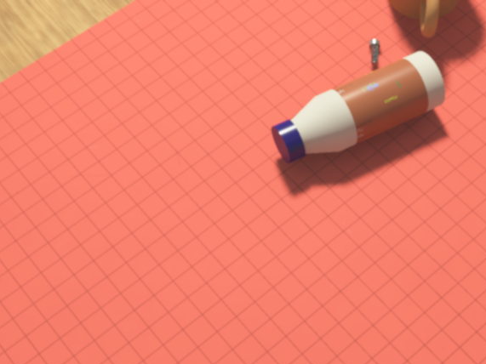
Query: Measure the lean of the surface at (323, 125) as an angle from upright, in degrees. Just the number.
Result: 55
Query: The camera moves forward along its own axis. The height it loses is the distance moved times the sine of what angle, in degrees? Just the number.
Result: 60
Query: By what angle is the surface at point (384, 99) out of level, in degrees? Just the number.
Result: 31
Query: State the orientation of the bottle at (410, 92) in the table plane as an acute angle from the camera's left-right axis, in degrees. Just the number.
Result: 26
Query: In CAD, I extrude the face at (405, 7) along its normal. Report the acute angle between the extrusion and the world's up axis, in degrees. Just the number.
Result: 85
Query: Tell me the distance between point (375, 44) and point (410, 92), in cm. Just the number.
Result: 8
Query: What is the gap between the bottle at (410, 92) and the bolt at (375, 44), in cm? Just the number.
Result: 2
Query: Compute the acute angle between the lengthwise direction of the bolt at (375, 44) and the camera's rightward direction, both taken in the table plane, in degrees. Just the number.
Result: 86
